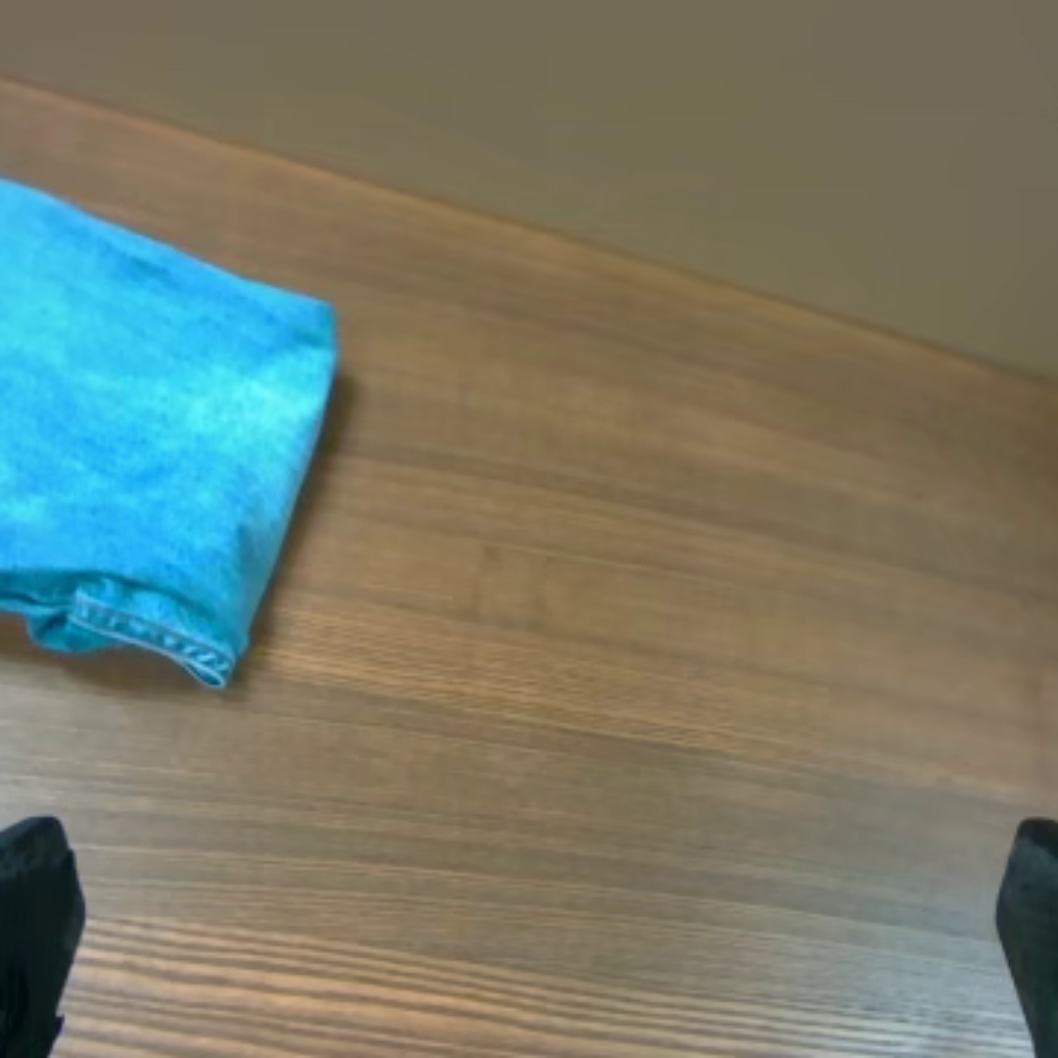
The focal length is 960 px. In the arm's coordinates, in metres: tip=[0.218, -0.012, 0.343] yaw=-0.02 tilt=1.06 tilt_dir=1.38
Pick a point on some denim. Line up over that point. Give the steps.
Denim: at (13, 439)
Spot straight below the gripper: below the picture
Error right in the picture ~ -0.164 m
Error up in the picture ~ 0.248 m
Picture right, in the arm's axes = (cos(yaw), sin(yaw)) = (cos(-0.02), sin(-0.02)) = (1.000, -0.020)
Picture up, in the arm's axes = (-sin(yaw), cos(yaw)) = (0.020, 1.000)
Move = error right * picture right + error up * picture up = -0.164 * (1.000, -0.020) + 0.248 * (0.020, 1.000) = (-0.159, 0.251) m
New position = tip + move = (0.218, -0.012) + (-0.159, 0.251) = (0.059, 0.239) m
Length of the move = sqrt((-0.159)**2 + 0.251**2) = 0.297 m
Lined up before the move (within 0.02 m)? 0.297 >= 0.02, so no
